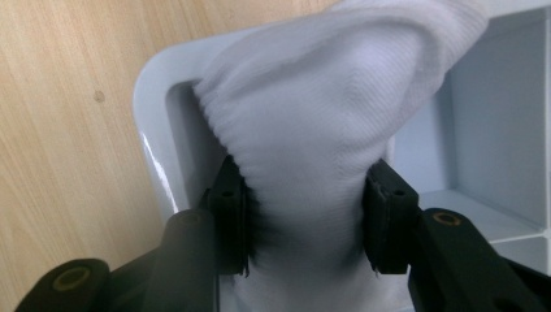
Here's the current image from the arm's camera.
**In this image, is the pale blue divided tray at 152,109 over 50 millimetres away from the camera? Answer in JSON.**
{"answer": true}

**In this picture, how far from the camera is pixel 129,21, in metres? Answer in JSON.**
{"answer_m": 0.145}

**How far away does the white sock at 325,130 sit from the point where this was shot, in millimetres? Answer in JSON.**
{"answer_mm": 78}

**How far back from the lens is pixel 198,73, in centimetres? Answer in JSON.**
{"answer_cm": 7.1}

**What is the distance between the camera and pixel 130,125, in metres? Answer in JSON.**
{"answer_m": 0.156}

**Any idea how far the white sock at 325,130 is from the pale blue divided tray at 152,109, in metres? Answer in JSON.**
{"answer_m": 0.046}

